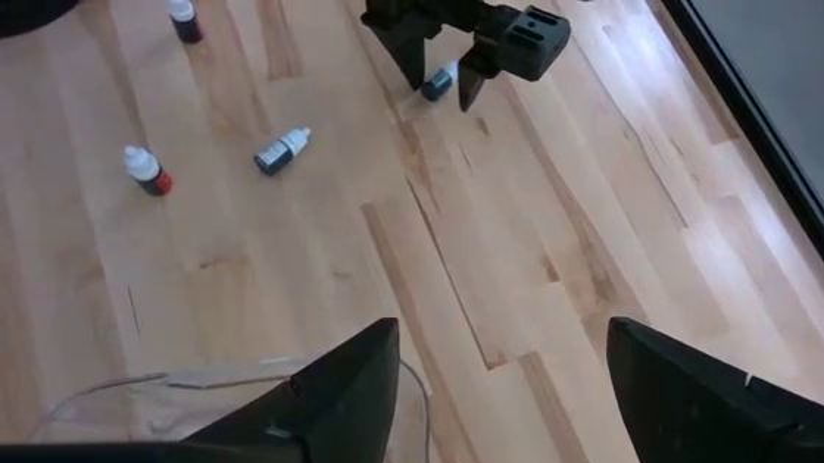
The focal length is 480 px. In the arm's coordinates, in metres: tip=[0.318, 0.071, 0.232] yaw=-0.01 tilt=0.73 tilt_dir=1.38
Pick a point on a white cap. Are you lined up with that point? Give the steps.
White cap: at (141, 166)
Spot straight below the gripper: (427, 409)
Gap right in the picture ~ -0.197 m
Gap up in the picture ~ 0.147 m
Picture right, in the arm's axes = (cos(yaw), sin(yaw)) = (cos(-0.01), sin(-0.01)) = (1.000, -0.010)
Picture up, in the arm's axes = (-sin(yaw), cos(yaw)) = (0.010, 1.000)
Move = gap right * picture right + gap up * picture up = -0.197 * (1.000, -0.010) + 0.147 * (0.010, 1.000) = (-0.196, 0.149) m
Goal = tip + move = (0.318, 0.071) + (-0.196, 0.149) = (0.122, 0.220) m
Distance to move = sqrt((-0.196)**2 + 0.149**2) = 0.246 m
Lined up (within 0.02 m)? 0.246 >= 0.02, so no
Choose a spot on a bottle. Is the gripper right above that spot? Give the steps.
Bottle: at (272, 159)
Spot straight below the gripper: (427, 409)
Gap right in the picture ~ -0.123 m
Gap up in the picture ~ 0.175 m
Picture right, in the arm's axes = (cos(yaw), sin(yaw)) = (cos(-0.01), sin(-0.01)) = (1.000, -0.010)
Picture up, in the arm's axes = (-sin(yaw), cos(yaw)) = (0.010, 1.000)
Move = gap right * picture right + gap up * picture up = -0.123 * (1.000, -0.010) + 0.175 * (0.010, 1.000) = (-0.121, 0.176) m
Goal = tip + move = (0.318, 0.071) + (-0.121, 0.176) = (0.197, 0.247) m
Distance to move = sqrt((-0.121)**2 + 0.176**2) = 0.214 m
Lined up (within 0.02 m)? 0.214 >= 0.02, so no
